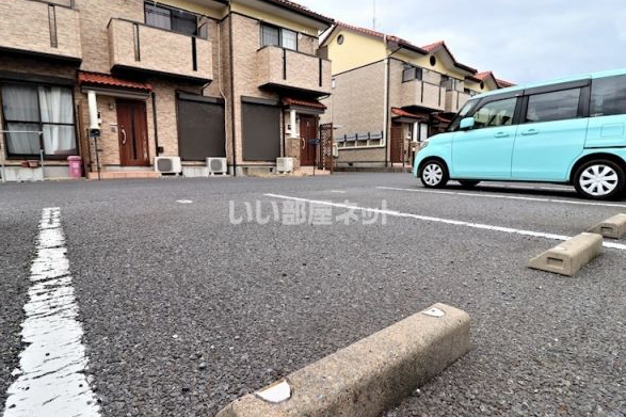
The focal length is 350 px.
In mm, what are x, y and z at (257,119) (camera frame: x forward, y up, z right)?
(12623, 3214, -2013)

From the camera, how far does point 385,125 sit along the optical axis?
17404 millimetres

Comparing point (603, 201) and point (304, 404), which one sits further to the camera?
point (603, 201)

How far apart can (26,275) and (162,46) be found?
33.5 feet

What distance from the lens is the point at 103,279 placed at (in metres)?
1.64

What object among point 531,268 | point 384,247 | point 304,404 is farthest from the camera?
point 384,247

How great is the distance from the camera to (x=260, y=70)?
480 inches

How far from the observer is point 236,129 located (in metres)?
12.0

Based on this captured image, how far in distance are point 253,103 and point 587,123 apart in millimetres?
9992

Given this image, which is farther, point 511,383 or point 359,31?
point 359,31

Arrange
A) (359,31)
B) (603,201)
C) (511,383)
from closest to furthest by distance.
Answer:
1. (511,383)
2. (603,201)
3. (359,31)

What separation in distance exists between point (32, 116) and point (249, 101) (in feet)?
20.1

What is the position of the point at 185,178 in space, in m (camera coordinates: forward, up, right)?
(9.93, 0.85, -3.66)

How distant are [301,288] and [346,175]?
1145 cm

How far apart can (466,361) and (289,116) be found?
42.4ft

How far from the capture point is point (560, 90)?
16.6 feet

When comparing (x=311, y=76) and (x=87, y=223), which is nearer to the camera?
(x=87, y=223)

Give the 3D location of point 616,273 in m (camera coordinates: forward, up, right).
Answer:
(1.83, -0.35, 1.61)

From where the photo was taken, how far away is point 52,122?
9246 millimetres

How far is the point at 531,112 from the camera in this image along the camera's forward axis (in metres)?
5.31

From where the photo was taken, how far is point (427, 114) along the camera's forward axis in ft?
62.8

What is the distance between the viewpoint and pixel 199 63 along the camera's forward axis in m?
10.8

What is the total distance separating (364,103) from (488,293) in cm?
1791
